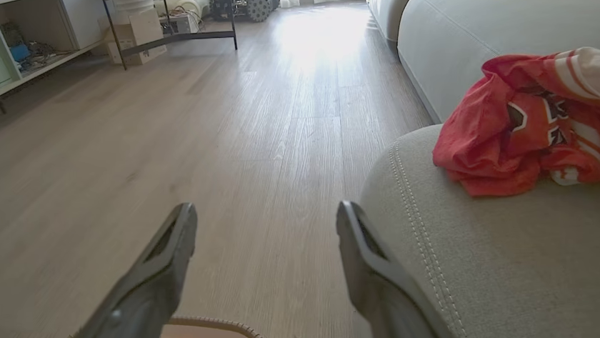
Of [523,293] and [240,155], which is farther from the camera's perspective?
[240,155]

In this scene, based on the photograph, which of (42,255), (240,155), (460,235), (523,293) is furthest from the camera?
(240,155)

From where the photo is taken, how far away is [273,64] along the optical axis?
6.586 ft

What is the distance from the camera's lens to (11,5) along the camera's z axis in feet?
6.090

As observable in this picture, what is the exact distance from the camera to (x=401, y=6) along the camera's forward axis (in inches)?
65.87

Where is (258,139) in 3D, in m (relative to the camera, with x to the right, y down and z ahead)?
(-0.146, -0.102, 1.246)

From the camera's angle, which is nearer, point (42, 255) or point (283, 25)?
point (42, 255)

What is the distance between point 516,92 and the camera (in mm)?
314

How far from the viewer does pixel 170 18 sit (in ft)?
8.872

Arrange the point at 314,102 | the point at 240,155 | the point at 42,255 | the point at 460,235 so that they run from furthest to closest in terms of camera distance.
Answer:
the point at 314,102
the point at 240,155
the point at 42,255
the point at 460,235

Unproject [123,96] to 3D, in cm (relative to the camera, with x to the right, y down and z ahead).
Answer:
(-92.5, -38.1, 177.9)

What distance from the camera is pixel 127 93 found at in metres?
1.814

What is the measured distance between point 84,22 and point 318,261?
214.4 centimetres

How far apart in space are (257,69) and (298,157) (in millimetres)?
1010

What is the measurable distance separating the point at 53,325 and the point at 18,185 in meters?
0.699

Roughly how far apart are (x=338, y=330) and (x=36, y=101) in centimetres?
208.3

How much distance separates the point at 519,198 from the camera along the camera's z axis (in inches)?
13.08

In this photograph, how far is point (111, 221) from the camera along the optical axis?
92.1cm

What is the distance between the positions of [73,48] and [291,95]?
1.422 meters

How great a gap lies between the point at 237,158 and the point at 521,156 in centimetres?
92.4

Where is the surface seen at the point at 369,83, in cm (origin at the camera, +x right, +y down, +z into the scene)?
(30.5, -37.7, 161.1)

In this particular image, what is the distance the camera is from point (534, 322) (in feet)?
0.816

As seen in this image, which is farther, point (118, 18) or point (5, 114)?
point (118, 18)
